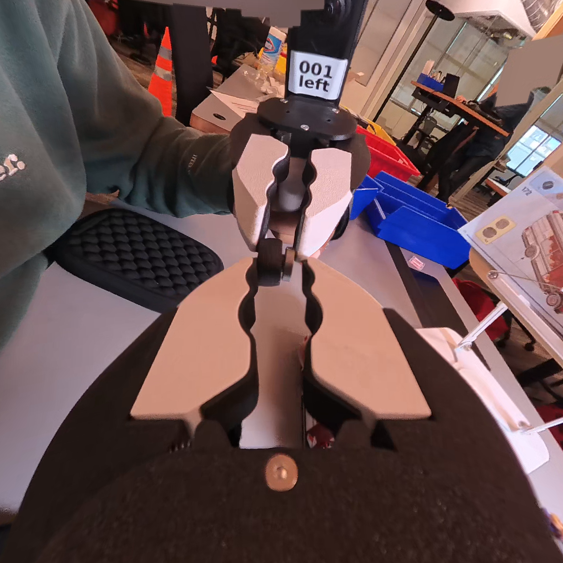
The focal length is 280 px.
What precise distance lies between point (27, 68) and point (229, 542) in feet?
0.972

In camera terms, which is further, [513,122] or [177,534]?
[513,122]

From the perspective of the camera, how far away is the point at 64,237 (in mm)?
305

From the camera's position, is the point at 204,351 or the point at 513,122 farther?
the point at 513,122

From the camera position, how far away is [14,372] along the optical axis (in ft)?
0.732

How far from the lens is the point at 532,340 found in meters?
2.330

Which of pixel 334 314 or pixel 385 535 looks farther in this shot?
pixel 334 314

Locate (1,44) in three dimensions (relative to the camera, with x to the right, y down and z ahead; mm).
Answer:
(-182, -154, 178)

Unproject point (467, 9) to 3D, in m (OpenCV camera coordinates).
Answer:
(3.019, -4.413, 4.445)

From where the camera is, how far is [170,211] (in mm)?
373

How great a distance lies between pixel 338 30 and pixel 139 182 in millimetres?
278

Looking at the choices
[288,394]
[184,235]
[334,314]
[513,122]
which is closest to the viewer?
[334,314]

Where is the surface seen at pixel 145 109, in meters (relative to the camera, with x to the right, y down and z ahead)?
(-0.155, -0.197, 0.314)

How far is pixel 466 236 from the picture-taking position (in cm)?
42.4

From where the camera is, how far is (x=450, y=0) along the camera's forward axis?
486.4 centimetres

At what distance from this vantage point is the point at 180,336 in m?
0.083

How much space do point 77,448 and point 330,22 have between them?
0.230m

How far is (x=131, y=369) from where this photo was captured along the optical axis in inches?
2.86

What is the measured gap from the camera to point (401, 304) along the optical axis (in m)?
0.542

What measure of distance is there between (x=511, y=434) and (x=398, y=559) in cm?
52.0

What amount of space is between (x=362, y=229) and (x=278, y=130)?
56.0cm

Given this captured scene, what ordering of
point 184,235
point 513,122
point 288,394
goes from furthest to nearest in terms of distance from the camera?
point 513,122
point 184,235
point 288,394

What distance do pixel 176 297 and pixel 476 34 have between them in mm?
7368
